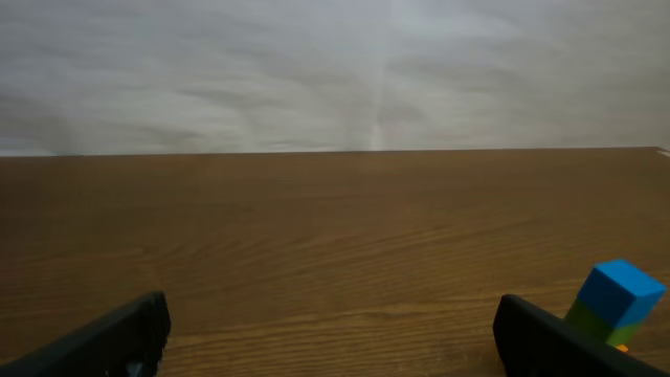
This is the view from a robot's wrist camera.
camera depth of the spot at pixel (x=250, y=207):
0.467 metres
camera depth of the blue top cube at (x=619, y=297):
0.215 metres
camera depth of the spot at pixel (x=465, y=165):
0.657 metres
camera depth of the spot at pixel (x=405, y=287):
0.359 metres
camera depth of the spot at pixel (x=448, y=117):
0.691 metres
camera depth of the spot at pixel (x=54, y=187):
0.473 metres
